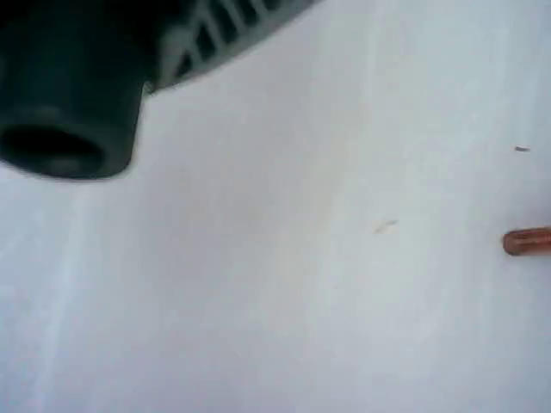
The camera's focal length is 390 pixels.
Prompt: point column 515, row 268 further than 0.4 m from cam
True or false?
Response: false

